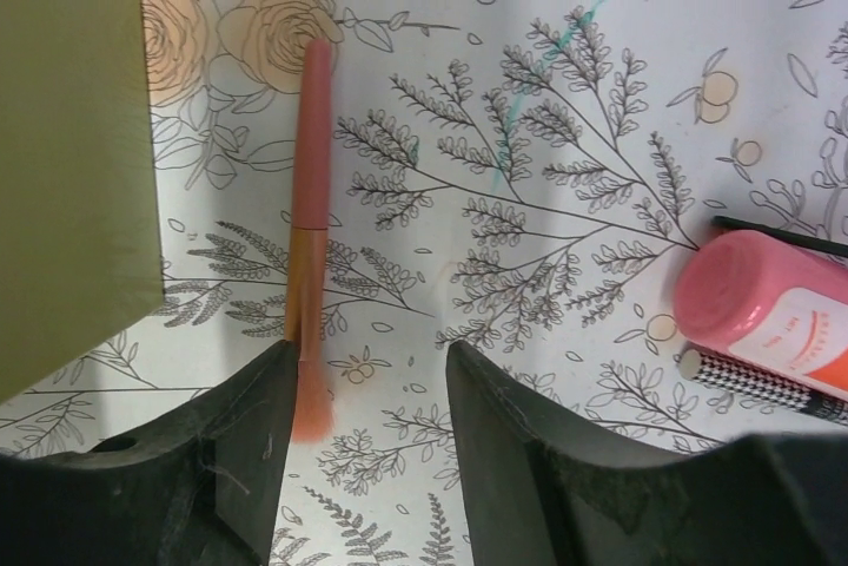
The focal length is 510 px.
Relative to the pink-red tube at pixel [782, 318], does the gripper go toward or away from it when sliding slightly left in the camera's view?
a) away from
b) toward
a) away from
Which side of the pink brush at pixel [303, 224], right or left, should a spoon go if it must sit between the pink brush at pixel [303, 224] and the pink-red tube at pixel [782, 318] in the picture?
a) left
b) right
b) right
